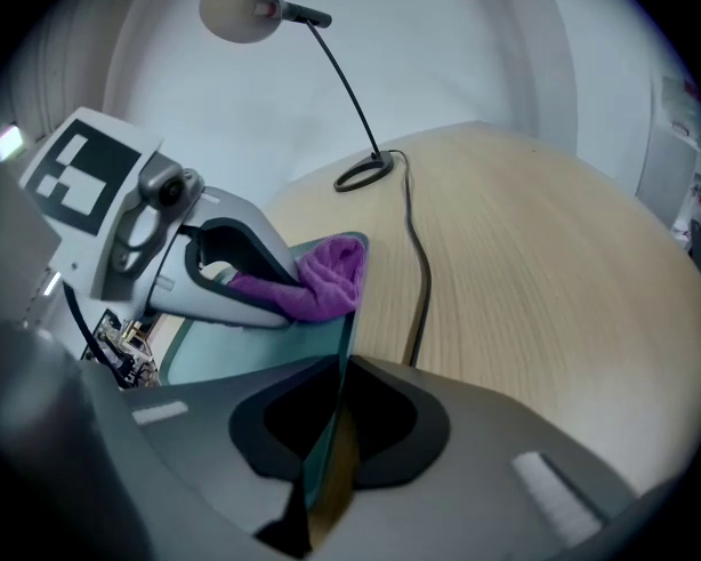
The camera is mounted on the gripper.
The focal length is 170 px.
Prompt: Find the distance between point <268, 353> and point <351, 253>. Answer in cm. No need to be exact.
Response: 12 centimetres

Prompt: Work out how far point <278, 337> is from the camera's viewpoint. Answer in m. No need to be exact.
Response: 0.15 metres

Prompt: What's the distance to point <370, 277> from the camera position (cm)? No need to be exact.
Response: 16 centimetres

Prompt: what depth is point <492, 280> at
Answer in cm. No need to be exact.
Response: 10 centimetres

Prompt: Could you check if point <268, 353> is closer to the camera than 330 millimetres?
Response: Yes

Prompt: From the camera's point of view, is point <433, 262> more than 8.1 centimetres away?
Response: Yes

